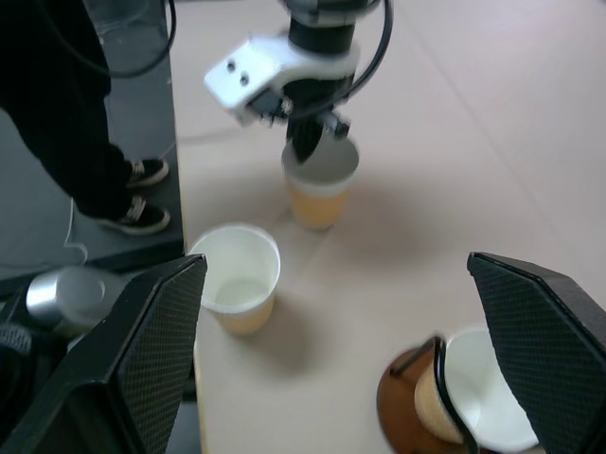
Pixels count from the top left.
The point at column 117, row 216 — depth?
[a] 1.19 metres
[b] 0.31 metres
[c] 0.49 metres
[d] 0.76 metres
a
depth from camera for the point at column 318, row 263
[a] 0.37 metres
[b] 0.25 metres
a
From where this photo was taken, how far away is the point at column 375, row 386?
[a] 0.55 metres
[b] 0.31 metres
b
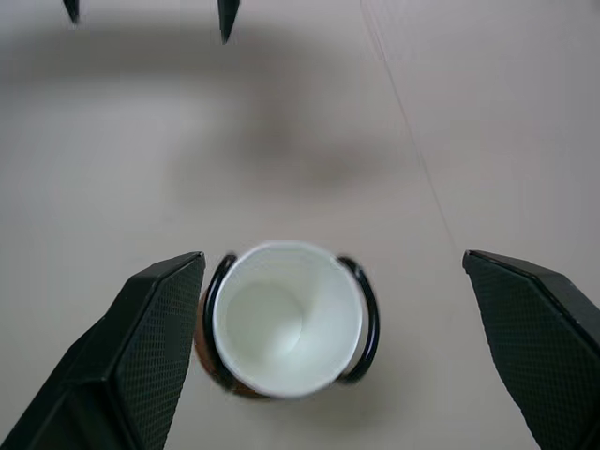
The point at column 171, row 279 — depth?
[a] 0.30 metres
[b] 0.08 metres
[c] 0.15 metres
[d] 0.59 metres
b
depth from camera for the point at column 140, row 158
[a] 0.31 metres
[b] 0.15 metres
a
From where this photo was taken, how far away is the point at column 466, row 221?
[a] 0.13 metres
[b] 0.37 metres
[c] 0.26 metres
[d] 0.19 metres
b
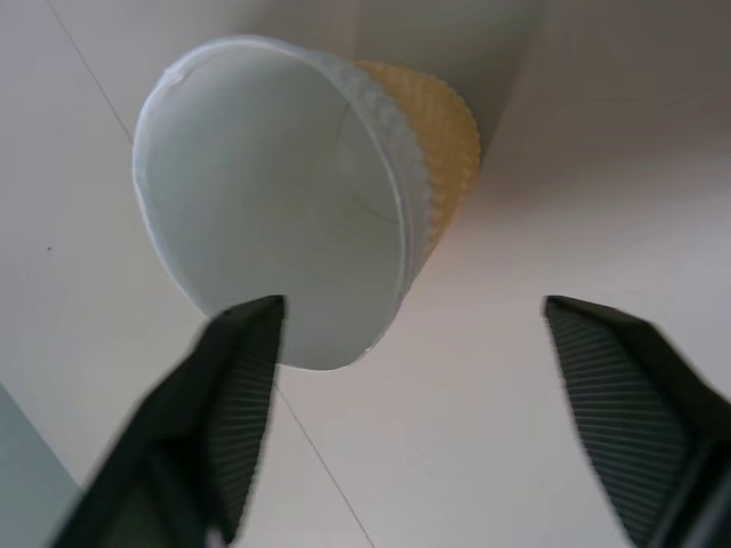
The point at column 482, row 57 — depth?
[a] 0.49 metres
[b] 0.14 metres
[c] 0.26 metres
b
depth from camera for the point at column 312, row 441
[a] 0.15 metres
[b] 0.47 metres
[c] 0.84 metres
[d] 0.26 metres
d
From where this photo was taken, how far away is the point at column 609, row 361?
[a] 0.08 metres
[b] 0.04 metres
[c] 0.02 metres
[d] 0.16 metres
a
